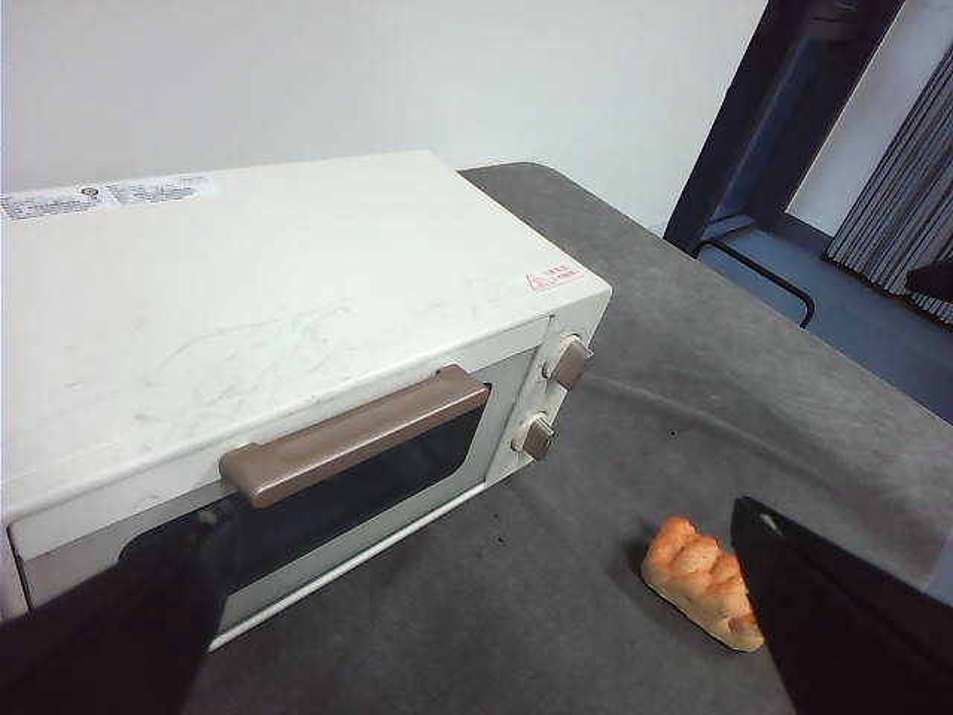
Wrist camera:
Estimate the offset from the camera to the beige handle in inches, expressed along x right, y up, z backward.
[-3.5, -1.8, -11.1]

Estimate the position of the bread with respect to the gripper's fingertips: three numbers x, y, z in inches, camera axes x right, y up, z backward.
[5.8, -5.0, -15.1]

